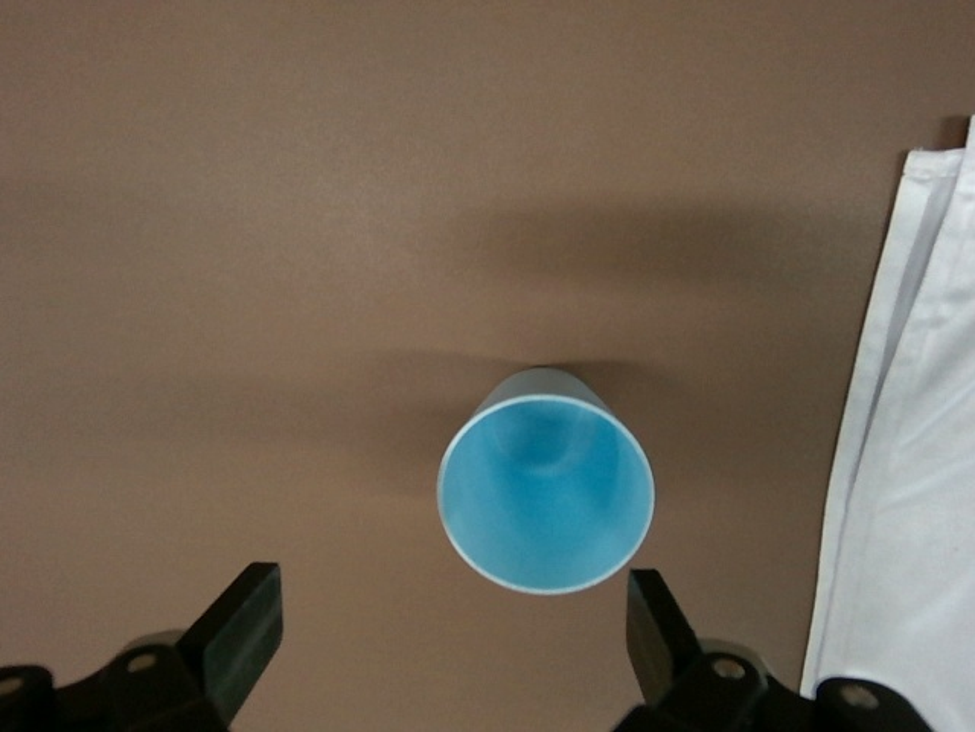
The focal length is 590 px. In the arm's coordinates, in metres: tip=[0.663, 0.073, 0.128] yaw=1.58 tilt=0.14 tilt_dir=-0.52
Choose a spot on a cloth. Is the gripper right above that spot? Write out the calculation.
Cloth: pixel (895, 590)
Where the gripper would land: (488, 451)
Error right in the picture ≈ 0.204 m
Error up in the picture ≈ -0.078 m
Picture right, in the arm's axes = (cos(yaw), sin(yaw)) = (cos(1.58), sin(1.58)) = (-0.009, 1.000)
Picture up, in the arm's axes = (-sin(yaw), cos(yaw)) = (-1.000, -0.009)
Move = error right × picture right + error up × picture up = 0.204 × (-0.009, 1.000) + (-0.078) × (-1.000, -0.009) = (0.076, 0.205) m
Target = tip + move = (0.663, 0.073) + (0.076, 0.205) = (0.739, 0.278) m
Length of the move = √(0.076² + 0.205²) = 0.219 m
Lined up (within 0.02 m)? 0.219 ≥ 0.02, so no
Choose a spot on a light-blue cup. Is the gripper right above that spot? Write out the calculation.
Light-blue cup: pixel (546, 479)
Where the gripper would land: (488, 451)
Error right in the picture ≈ 0.028 m
Error up in the picture ≈ -0.017 m
Picture right, in the arm's axes = (cos(yaw), sin(yaw)) = (cos(1.58), sin(1.58)) = (-0.009, 1.000)
Picture up, in the arm's axes = (-sin(yaw), cos(yaw)) = (-1.000, -0.009)
Move = error right × picture right + error up × picture up = 0.028 × (-0.009, 1.000) + (-0.017) × (-1.000, -0.009) = (0.017, 0.028) m
Target = tip + move = (0.663, 0.073) + (0.017, 0.028) = (0.680, 0.101) m
Length of the move = √(0.017² + 0.028²) = 0.033 m
Lined up (within 0.02 m)? 0.033 ≥ 0.02, so no
